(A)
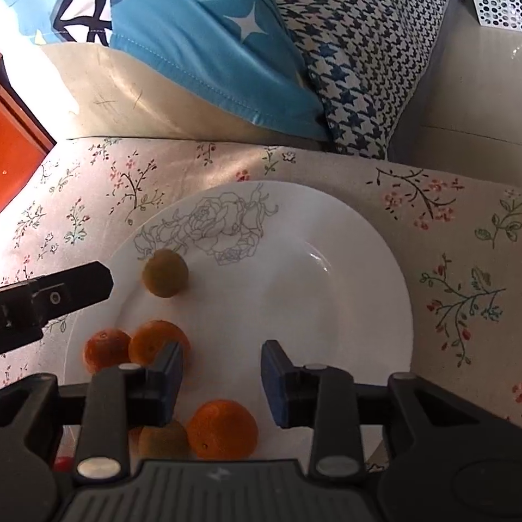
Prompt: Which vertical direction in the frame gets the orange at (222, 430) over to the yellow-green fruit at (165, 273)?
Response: up

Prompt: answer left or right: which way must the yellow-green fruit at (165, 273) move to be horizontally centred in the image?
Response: right

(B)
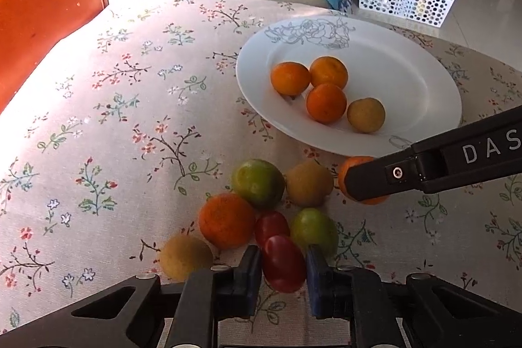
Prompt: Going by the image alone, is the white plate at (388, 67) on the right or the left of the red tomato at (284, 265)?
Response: right

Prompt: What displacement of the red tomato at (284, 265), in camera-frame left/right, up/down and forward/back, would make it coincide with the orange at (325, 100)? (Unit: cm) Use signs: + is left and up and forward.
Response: -2.9, 9.0, 10.8

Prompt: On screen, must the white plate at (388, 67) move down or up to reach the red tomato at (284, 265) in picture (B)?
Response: down

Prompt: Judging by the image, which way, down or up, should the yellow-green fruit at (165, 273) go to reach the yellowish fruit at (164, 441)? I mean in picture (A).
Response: down

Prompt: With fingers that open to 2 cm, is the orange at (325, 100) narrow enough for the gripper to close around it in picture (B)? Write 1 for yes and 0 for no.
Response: 0

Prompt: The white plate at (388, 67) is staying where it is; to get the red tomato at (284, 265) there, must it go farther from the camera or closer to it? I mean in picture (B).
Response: farther

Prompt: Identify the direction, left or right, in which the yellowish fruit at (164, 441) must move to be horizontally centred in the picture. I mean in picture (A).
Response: right

